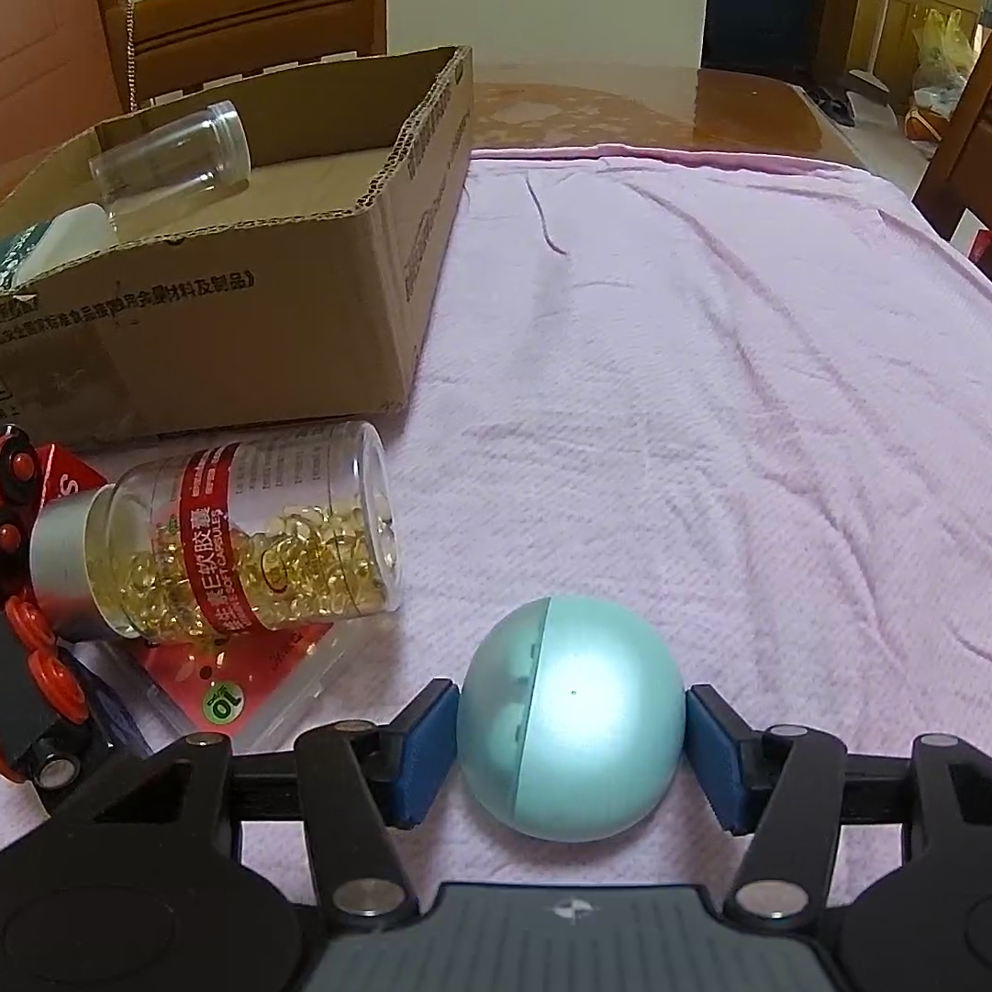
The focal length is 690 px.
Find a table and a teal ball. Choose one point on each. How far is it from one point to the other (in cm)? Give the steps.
Table: pixel (779, 417), depth ≈ 22.3 cm
Teal ball: pixel (573, 720), depth ≈ 11.9 cm
Offset in the image plane ≈ 10.2 cm
Depth offset = 22.3 − 11.9 = 10.4 cm
Straight-line distance = √(offset in the image plane² + depth offset²) = √(10.2² + 10.4²) = 14.6 cm
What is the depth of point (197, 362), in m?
0.190
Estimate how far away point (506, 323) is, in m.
0.255
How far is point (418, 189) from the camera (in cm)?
21.7
